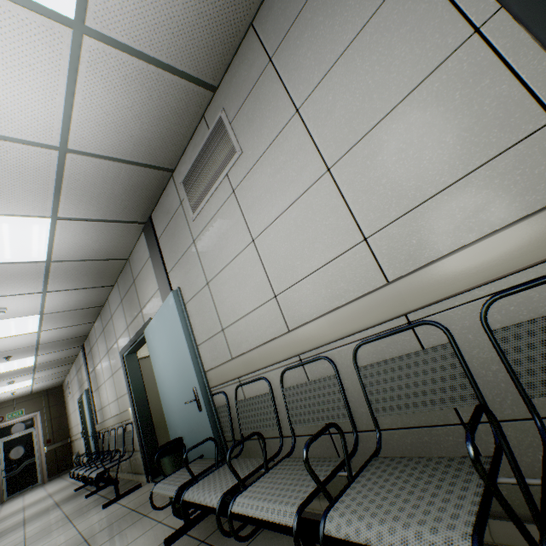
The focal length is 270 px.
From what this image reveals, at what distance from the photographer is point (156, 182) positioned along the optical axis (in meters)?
3.07

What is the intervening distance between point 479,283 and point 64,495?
912cm

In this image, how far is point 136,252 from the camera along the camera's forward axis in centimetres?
408

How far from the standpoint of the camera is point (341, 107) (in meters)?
1.55

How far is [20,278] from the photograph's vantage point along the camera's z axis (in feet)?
12.3

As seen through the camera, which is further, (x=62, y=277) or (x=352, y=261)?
(x=62, y=277)

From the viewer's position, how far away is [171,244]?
3.22 meters

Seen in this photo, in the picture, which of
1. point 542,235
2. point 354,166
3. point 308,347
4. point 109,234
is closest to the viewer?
point 542,235

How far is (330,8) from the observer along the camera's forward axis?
1.56 metres

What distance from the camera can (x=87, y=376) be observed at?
740 cm

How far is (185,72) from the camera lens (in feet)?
6.98

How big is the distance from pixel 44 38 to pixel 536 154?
104 inches

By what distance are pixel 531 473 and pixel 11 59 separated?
344cm

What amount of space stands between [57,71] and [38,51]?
0.42 feet

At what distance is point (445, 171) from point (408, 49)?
62 centimetres

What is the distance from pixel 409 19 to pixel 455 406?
1765mm

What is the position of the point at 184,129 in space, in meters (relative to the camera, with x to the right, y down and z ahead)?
(-0.84, -1.36, 2.59)

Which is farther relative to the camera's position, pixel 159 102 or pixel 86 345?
pixel 86 345

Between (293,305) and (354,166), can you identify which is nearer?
(354,166)

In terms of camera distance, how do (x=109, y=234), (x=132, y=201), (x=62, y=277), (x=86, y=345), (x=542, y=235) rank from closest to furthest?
(x=542, y=235)
(x=132, y=201)
(x=109, y=234)
(x=62, y=277)
(x=86, y=345)

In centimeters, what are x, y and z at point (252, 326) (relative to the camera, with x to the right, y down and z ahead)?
(-17, 44, 227)

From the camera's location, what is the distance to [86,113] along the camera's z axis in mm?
2133

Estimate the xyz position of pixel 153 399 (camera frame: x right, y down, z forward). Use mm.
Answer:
(-2175, 2299, 4953)
